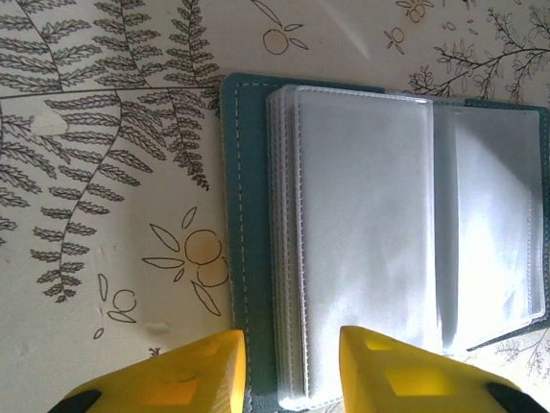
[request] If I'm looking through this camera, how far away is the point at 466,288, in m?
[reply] 0.143
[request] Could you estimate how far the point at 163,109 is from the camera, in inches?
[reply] 4.0
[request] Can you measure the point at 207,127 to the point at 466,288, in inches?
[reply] 4.5
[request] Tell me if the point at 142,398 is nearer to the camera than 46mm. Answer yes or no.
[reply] No.
